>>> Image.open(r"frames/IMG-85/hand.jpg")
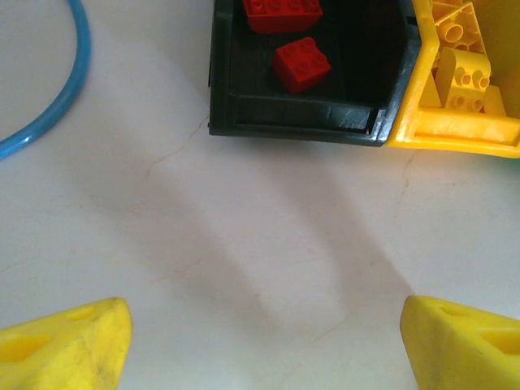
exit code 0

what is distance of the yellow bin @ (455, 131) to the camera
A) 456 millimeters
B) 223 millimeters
B)
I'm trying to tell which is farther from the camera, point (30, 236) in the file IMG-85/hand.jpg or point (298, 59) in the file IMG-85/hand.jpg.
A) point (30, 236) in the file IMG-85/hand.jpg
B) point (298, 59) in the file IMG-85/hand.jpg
B)
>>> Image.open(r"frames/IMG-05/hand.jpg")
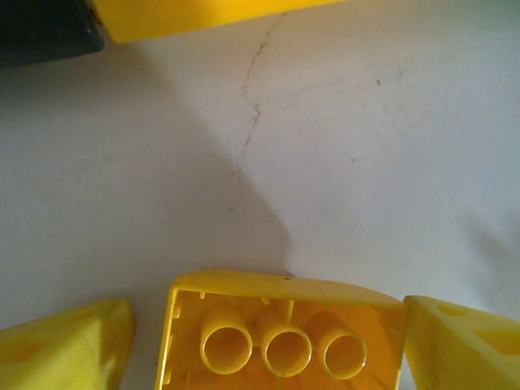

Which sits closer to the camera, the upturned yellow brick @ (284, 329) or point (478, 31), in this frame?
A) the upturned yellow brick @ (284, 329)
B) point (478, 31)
A)
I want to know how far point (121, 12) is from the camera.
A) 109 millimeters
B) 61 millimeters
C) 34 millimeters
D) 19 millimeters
B)
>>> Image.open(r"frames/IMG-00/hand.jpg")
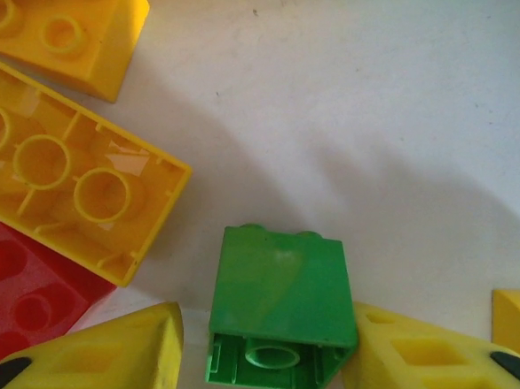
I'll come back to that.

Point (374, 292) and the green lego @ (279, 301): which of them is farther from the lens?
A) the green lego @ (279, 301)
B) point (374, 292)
B)
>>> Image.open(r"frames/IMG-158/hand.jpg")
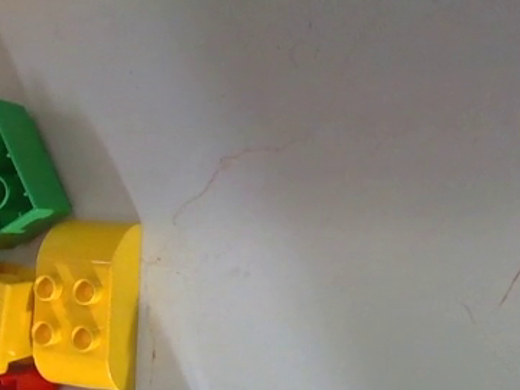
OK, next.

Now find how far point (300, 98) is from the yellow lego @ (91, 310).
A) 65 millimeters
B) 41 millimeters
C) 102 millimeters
C)
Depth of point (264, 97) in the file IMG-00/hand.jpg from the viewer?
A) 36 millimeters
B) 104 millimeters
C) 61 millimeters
B)
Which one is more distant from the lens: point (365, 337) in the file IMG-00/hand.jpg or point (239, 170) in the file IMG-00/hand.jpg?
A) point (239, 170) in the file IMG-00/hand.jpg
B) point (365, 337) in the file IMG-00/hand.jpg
A)
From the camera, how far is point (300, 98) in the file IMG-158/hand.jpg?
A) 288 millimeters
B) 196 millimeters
B)
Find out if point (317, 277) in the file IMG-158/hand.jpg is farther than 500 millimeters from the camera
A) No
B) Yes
A)
